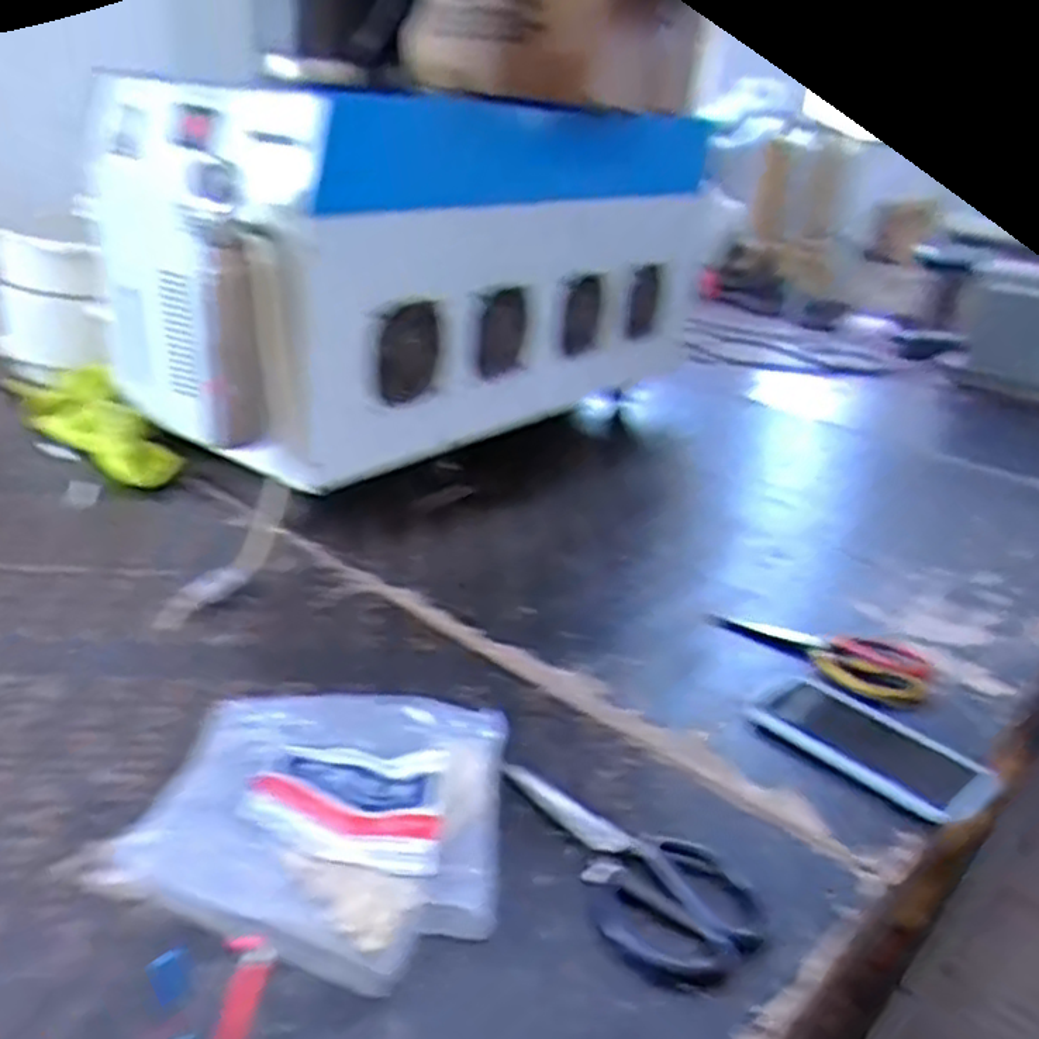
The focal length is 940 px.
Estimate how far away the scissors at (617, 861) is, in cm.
59.0
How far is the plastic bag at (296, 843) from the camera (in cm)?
58.9
